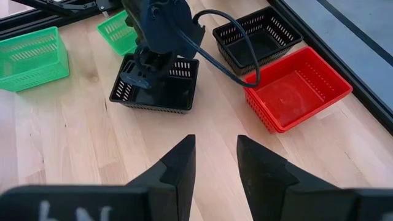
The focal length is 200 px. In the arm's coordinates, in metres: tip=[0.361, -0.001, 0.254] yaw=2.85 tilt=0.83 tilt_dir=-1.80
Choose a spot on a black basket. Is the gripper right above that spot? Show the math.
Black basket: at (175, 92)
Spot straight below the gripper: (212, 189)
Error right in the picture ≈ -0.072 m
Error up in the picture ≈ 0.195 m
Picture right, in the arm's axes = (cos(yaw), sin(yaw)) = (cos(2.85), sin(2.85)) = (-0.958, 0.287)
Picture up, in the arm's axes = (-sin(yaw), cos(yaw)) = (-0.287, -0.958)
Move = error right × picture right + error up × picture up = -0.072 × (-0.958, 0.287) + 0.195 × (-0.287, -0.958) = (0.013, -0.207) m
New position = tip + move = (0.361, -0.001) + (0.013, -0.207) = (0.374, -0.208) m
Distance to move = √(0.013² + (-0.207)²) = 0.207 m
Lined up (within 0.02 m)? 0.207 ≥ 0.02, so no
